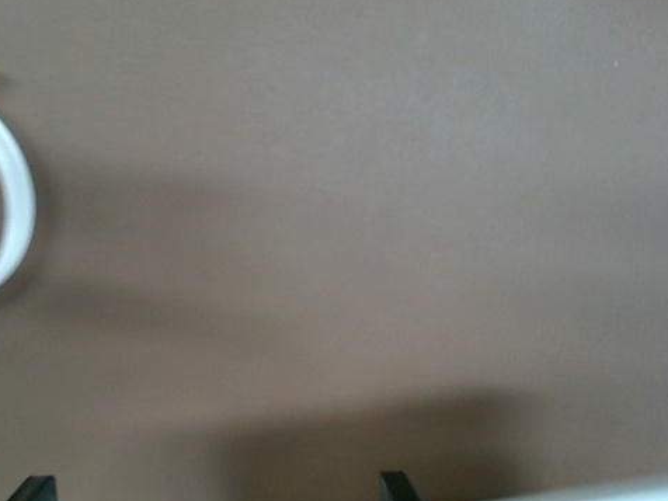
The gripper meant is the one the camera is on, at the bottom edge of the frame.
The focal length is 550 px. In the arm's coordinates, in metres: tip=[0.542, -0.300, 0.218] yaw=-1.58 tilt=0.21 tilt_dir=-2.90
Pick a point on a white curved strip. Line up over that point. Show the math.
White curved strip: at (18, 214)
Going straight down, the gripper lands at: (223, 278)
Gap right in the image ~ -0.129 m
Gap up in the image ~ 0.051 m
Image right, in the arm's axes = (cos(yaw), sin(yaw)) = (cos(-1.58), sin(-1.58)) = (-0.009, -1.000)
Image up, in the arm's axes = (-sin(yaw), cos(yaw)) = (1.000, -0.009)
Move = gap right * image right + gap up * image up = -0.129 * (-0.009, -1.000) + 0.051 * (1.000, -0.009) = (0.052, 0.129) m
Target = tip + move = (0.542, -0.300) + (0.052, 0.129) = (0.594, -0.171) m
Length of the move = sqrt(0.052**2 + 0.129**2) = 0.139 m
Already lined up (within 0.02 m)? 0.139 >= 0.02, so no
